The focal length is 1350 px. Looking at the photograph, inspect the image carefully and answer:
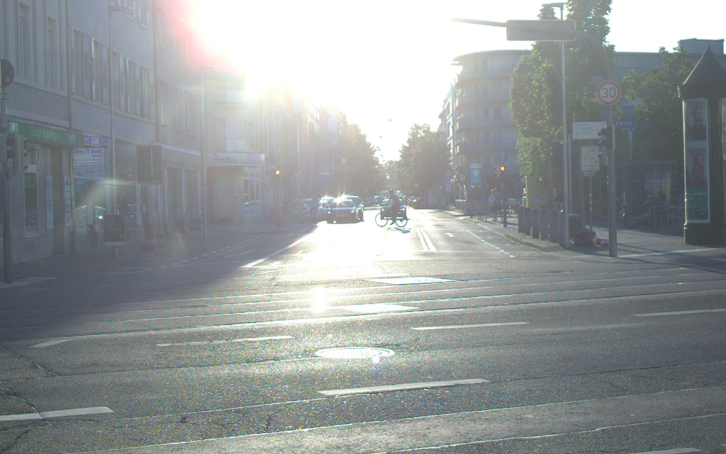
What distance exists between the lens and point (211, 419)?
959 cm

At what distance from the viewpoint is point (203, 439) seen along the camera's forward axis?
8696 mm

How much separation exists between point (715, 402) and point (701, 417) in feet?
2.33

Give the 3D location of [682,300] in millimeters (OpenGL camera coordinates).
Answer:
(4289, -981, -18181)

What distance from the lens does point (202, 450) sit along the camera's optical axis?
837 centimetres

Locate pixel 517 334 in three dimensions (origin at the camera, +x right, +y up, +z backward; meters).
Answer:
(1.67, -1.15, -14.66)

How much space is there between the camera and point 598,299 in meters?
18.7

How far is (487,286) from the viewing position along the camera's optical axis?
21718 millimetres

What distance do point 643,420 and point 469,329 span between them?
5.95 meters

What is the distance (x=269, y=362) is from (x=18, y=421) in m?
3.30

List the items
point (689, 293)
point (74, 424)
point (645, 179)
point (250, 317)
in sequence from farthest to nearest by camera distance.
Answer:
point (645, 179) → point (689, 293) → point (250, 317) → point (74, 424)

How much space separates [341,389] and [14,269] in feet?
74.0

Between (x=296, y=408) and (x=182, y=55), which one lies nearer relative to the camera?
(x=296, y=408)

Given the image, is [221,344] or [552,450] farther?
[221,344]

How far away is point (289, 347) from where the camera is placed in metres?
13.7

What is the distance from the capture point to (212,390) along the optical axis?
1090 centimetres

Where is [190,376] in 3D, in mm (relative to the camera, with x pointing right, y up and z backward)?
(-1493, -1283, -11685)

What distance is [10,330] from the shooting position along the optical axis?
16.2 metres

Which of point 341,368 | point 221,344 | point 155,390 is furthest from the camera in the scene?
point 221,344

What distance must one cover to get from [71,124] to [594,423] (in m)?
33.3

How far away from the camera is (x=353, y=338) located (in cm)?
1431

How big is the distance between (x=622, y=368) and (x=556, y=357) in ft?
3.09
